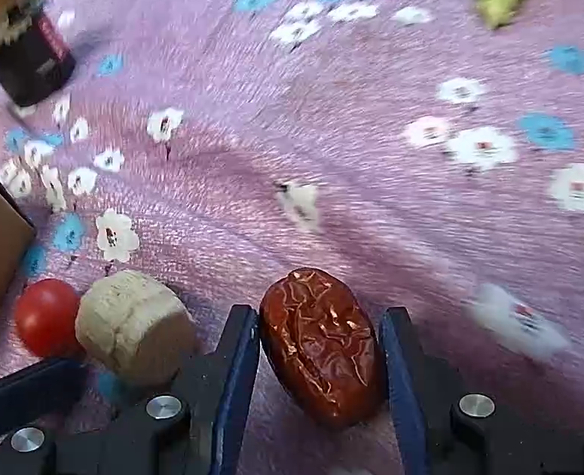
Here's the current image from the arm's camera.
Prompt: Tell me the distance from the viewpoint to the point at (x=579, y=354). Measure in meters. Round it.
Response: 0.10m

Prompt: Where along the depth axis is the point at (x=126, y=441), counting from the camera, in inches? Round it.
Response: 3in

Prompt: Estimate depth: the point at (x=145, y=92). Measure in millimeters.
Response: 236mm

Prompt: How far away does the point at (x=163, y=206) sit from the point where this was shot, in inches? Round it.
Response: 7in

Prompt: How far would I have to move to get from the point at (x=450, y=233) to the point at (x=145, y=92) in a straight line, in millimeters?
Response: 176mm

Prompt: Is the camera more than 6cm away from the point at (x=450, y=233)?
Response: yes

